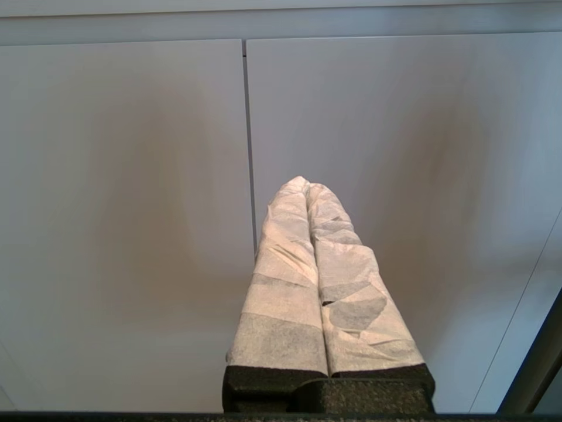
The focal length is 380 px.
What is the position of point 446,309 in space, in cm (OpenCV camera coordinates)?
(30.4, 18.0, 71.3)

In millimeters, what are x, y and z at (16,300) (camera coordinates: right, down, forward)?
(-467, 158, 671)

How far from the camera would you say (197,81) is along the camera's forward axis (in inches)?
18.91

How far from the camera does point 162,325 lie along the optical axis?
0.72m

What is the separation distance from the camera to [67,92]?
0.48m

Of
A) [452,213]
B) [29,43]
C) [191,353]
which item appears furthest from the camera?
[191,353]

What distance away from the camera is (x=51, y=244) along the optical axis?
2.005 ft

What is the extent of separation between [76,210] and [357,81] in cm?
44.4

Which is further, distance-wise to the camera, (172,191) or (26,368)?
(26,368)

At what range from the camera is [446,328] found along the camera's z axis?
74.0 cm

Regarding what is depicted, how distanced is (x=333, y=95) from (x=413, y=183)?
7.12 inches

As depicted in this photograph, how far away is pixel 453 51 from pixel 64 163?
52.9cm

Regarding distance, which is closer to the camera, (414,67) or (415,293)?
(414,67)

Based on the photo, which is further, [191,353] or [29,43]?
[191,353]

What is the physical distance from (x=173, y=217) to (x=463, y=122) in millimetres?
431

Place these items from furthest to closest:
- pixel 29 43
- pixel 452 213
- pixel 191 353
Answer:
pixel 191 353, pixel 452 213, pixel 29 43

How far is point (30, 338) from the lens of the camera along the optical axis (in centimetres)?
72.6

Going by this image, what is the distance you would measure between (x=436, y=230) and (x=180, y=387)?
0.62 m

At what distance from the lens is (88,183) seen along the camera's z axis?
554 millimetres

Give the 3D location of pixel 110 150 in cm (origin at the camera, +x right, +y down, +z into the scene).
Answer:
(-23.3, -8.2, 52.7)

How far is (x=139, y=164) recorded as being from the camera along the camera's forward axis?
540mm

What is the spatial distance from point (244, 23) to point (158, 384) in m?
0.72

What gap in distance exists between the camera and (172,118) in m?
0.51
